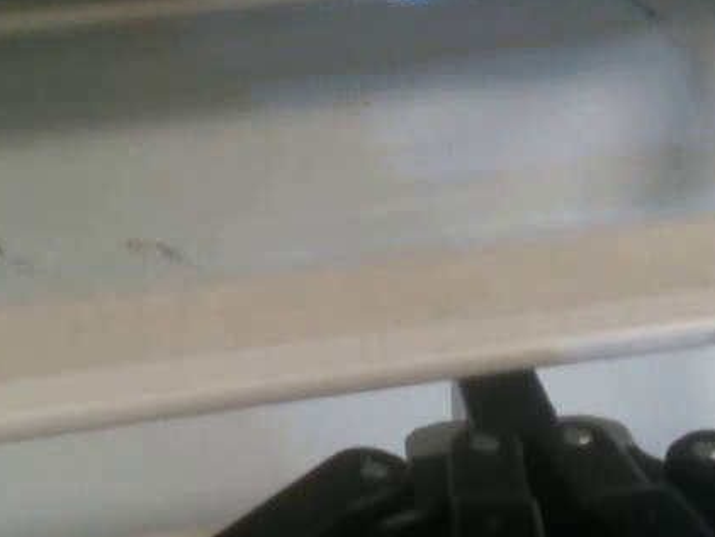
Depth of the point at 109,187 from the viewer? I'd estimate 36.5 cm.
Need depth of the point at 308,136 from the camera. The camera is 37.6 cm from the point at 308,136.
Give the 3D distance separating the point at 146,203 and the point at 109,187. Close to 1.5 cm.
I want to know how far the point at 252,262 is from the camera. Approximately 36.1 cm.
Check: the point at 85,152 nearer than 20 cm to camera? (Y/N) N
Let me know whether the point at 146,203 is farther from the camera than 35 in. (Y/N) N
